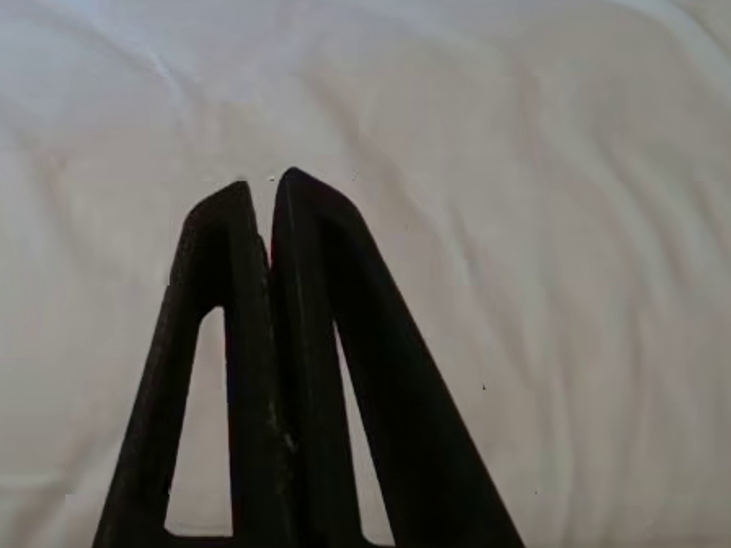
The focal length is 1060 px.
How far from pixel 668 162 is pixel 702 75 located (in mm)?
72

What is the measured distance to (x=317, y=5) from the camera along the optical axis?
1.780 ft

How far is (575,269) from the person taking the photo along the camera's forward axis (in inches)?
16.61

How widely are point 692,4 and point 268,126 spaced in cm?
24.2

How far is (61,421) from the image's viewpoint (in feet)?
1.17

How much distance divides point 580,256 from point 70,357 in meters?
0.20

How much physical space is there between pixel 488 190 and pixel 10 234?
0.19 metres

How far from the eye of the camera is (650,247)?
0.43 metres

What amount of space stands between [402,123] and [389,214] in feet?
0.20

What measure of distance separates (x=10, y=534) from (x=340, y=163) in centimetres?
20.0

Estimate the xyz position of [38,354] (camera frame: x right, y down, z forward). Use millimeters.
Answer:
(-118, 29, 368)

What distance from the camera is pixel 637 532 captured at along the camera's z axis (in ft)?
1.23

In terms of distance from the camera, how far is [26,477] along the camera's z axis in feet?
1.16

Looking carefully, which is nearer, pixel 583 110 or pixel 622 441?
pixel 622 441

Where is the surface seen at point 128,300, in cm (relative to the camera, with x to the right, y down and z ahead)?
(-8.8, 1.0, 38.2)

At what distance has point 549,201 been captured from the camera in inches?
17.52

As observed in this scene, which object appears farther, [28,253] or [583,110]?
[583,110]

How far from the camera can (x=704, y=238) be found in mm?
439

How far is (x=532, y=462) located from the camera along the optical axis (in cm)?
37.7

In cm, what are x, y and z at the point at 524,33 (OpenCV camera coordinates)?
(7.4, -11.8, 53.5)
